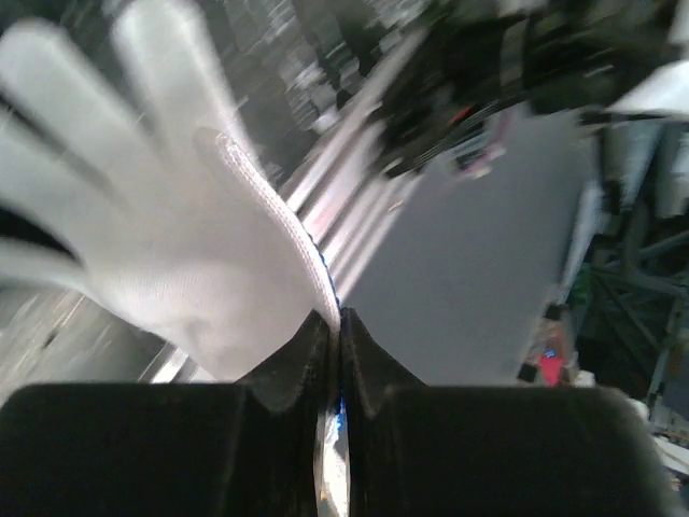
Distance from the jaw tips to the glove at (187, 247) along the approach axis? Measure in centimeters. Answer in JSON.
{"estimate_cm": 4.0}
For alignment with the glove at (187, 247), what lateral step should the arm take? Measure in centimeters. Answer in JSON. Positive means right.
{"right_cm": -6.4}
